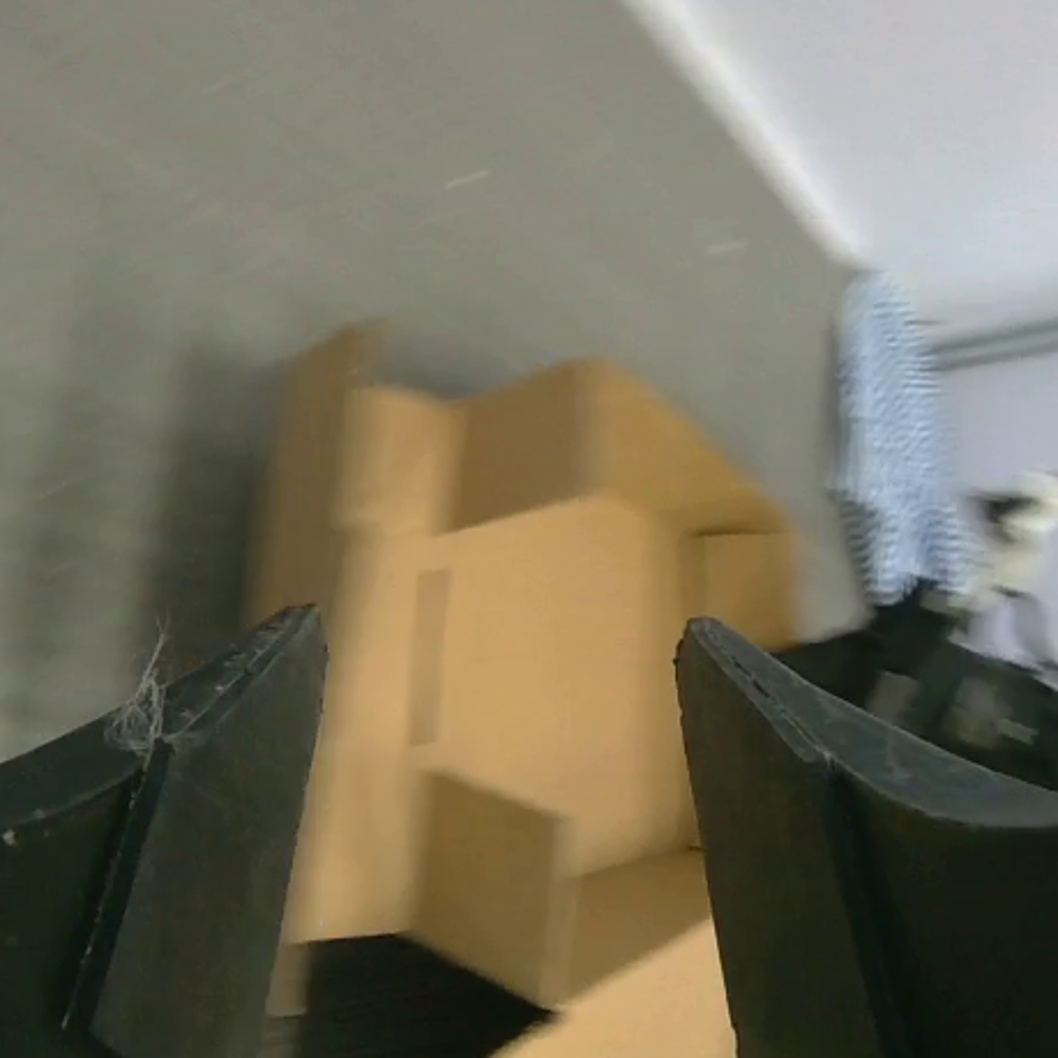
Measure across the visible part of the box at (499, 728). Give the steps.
True span ≈ 19.4 cm
Endpoints: (457, 960), (567, 362)
Apparent span = √((567 - 457)² + (960 - 362)²) = 608 px
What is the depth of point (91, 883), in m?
0.07
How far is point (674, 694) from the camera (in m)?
0.48
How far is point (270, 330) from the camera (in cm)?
32.5
